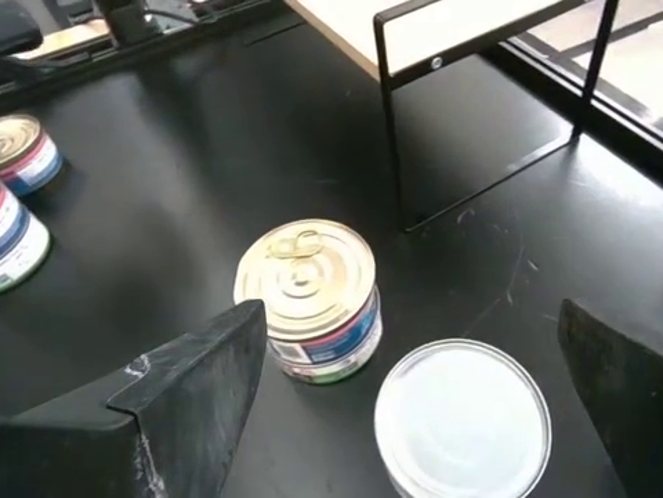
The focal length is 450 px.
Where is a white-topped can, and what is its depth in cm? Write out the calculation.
Position in the image: (463, 414)
Opposite edges: (375, 418), (550, 418)
Apparent span = 550 - 375 = 175 px
Real span ≈ 8.7 cm
Distance from the camera = focal length × real span / apparent span = 450 × 8.7 / 175 = 22.4 cm
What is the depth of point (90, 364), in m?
0.33
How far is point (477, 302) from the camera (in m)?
0.33
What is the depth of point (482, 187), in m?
0.40
